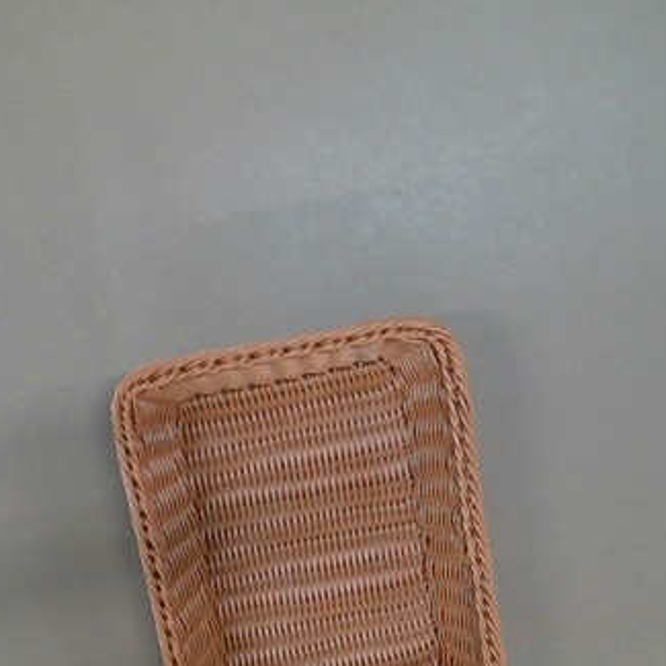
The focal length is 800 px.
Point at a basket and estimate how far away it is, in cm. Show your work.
Location: (300, 474)
Opposite edges: (151, 593), (484, 533)
Size in the image = sqrt((484 - 151)**2 + (593 - 533)**2) = 338 px
True size ~ 24.0 cm
Distance from the camera = focal length * true size / size in the image = 800 * 24.0 / 338 = 56.8 cm
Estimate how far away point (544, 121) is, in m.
0.56
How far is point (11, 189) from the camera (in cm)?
57.7
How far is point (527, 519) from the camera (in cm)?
61.6
